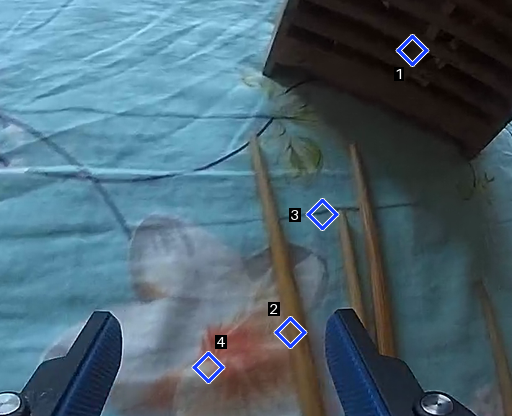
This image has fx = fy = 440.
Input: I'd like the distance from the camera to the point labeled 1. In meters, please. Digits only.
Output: 0.202
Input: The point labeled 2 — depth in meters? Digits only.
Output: 0.157
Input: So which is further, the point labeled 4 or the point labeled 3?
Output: point labeled 3
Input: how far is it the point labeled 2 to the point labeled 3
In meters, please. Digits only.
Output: 0.056
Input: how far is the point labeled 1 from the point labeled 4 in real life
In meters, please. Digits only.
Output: 0.172
